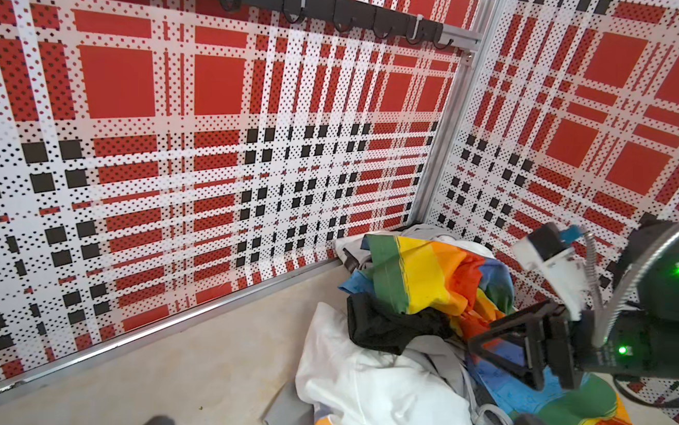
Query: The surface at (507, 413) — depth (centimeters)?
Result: about 47.0 cm
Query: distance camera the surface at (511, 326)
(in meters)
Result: about 0.352 m
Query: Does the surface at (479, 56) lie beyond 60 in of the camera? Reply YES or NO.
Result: NO
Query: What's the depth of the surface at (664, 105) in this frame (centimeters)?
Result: about 58.0 cm
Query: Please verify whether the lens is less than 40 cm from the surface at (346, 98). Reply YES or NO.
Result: NO
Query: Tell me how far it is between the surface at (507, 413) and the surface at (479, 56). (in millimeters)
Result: about 659 mm
